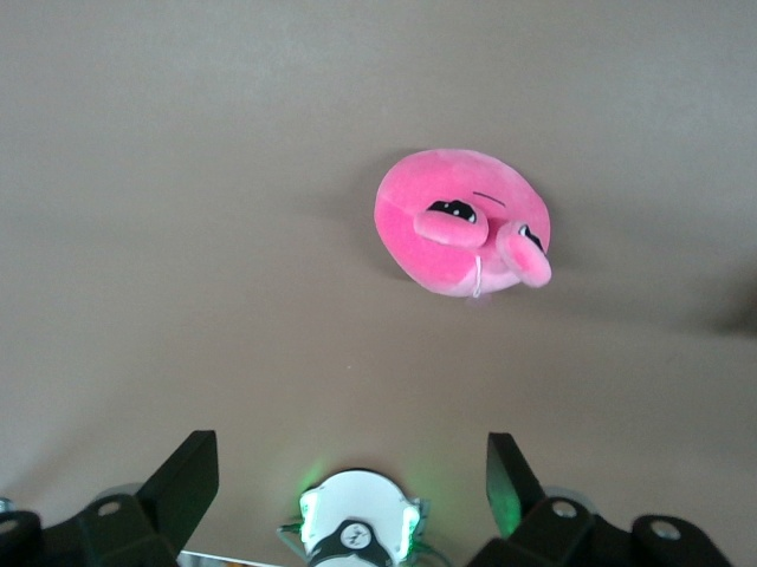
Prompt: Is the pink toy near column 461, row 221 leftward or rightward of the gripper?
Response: right

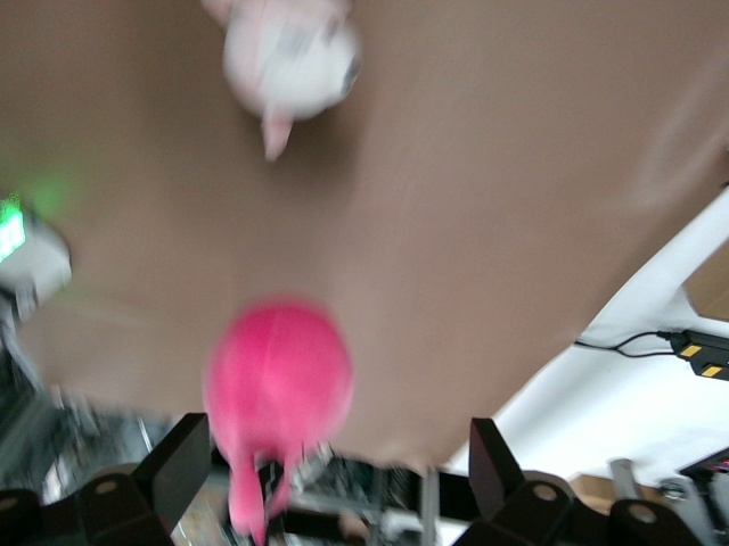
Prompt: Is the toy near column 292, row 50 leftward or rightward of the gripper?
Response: left

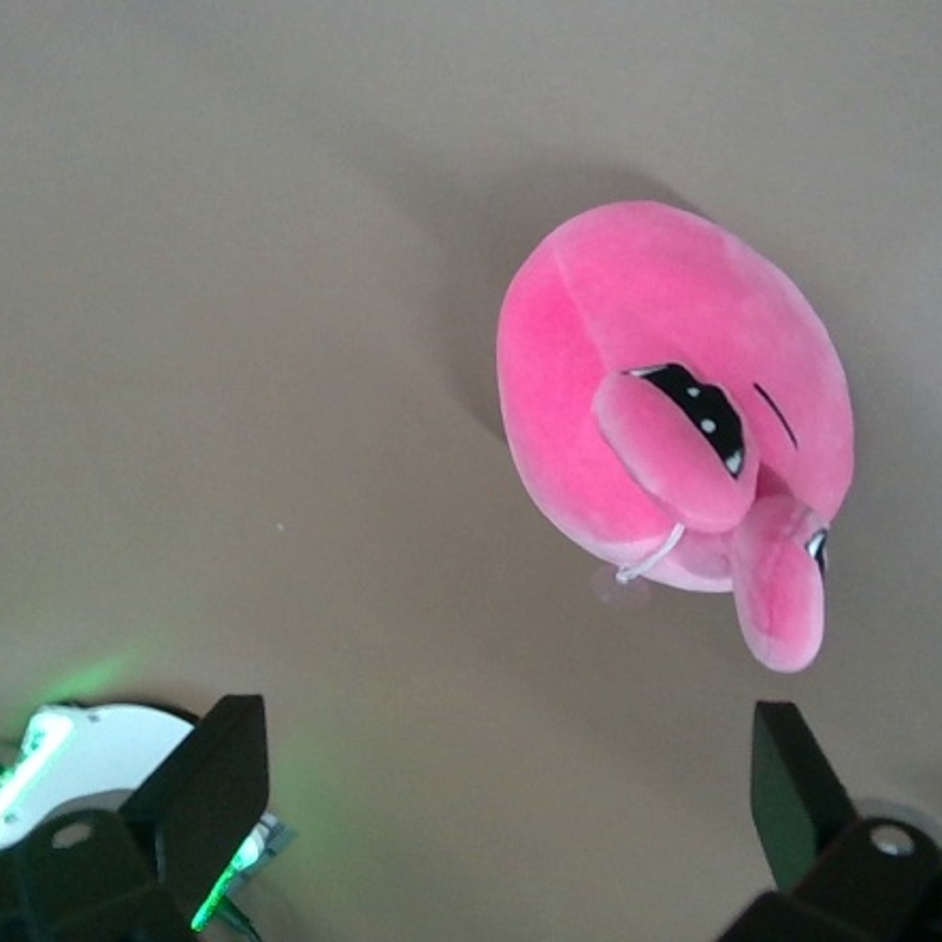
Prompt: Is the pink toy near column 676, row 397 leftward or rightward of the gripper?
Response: right

